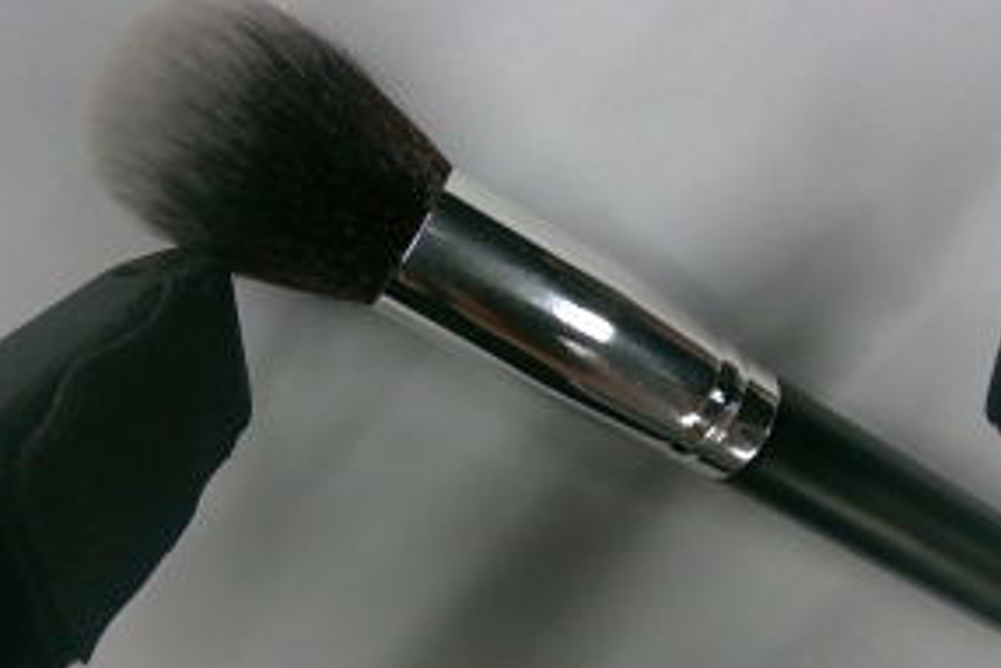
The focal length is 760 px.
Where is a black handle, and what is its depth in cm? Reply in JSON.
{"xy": [827, 473], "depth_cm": 10.2}
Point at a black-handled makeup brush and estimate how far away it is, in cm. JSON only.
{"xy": [260, 152], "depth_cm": 7.7}
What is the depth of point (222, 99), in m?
0.07
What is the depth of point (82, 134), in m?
0.09
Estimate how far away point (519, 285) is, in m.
0.09
